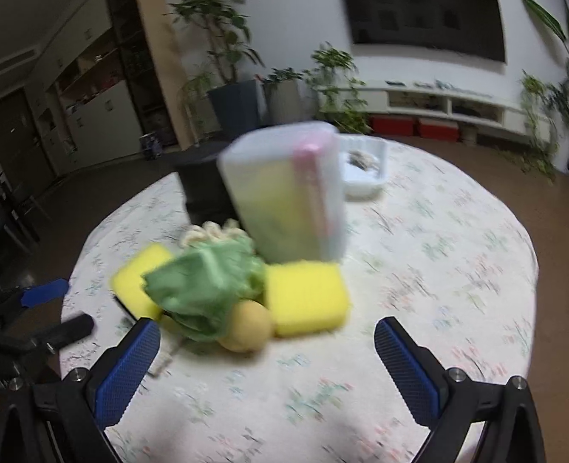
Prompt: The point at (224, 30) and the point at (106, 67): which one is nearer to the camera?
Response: the point at (224, 30)

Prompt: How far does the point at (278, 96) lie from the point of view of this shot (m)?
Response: 1.77 meters

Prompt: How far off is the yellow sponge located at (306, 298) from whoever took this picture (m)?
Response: 0.19 meters

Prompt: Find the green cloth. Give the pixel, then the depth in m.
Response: (202, 286), 0.14 meters

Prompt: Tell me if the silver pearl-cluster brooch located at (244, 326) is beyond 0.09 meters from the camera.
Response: not visible

